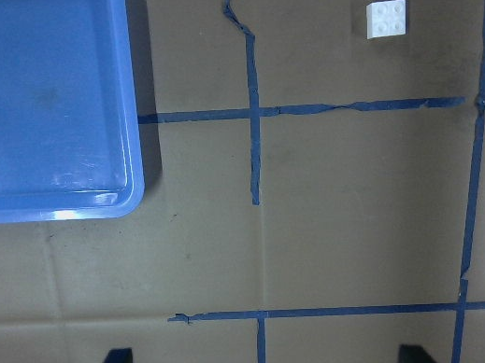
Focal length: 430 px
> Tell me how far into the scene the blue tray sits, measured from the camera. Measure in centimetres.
Estimated at 46.7 centimeters.
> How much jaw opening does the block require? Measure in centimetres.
3.5 centimeters, roughly.
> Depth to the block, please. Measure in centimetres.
It's about 41.2 centimeters away.
